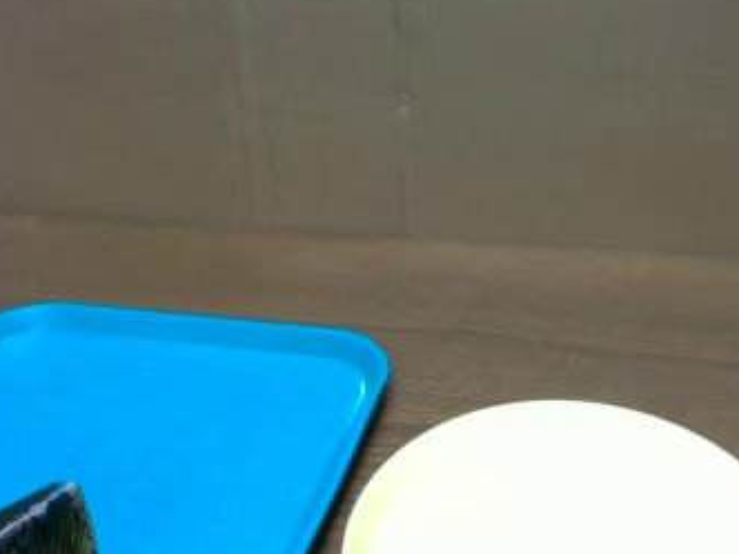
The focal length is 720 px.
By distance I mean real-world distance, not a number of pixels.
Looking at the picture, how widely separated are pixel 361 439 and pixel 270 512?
0.059 metres

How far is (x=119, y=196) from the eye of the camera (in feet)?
2.406

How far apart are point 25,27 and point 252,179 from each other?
0.810 feet

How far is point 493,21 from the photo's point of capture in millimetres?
556

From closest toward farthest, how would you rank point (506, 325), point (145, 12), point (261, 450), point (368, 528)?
point (368, 528) < point (261, 450) < point (506, 325) < point (145, 12)

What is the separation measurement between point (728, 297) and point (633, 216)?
4.31 inches

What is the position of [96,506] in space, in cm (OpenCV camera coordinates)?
(-13.1, 11.1, 36.5)

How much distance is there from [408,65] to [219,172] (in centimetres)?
21.2

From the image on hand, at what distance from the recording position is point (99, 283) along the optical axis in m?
0.594

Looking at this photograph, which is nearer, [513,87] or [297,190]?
[513,87]

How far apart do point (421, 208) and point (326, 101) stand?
0.408 ft

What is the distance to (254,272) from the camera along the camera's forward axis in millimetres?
601

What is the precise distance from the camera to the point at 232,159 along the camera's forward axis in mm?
678

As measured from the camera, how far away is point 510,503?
337mm

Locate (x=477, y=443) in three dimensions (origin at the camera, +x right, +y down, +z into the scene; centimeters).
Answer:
(5.4, 8.2, 35.5)

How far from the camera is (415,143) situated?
0.618m

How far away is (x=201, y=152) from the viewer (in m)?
0.686

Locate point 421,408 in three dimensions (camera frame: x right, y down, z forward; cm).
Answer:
(3.1, 7.6, 42.1)

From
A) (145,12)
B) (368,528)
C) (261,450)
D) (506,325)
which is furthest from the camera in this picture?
(145,12)

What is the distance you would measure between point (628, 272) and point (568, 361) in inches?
5.78

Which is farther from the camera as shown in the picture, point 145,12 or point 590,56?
point 145,12

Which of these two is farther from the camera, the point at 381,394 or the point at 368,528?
the point at 381,394

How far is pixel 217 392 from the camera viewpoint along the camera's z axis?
44.4 cm
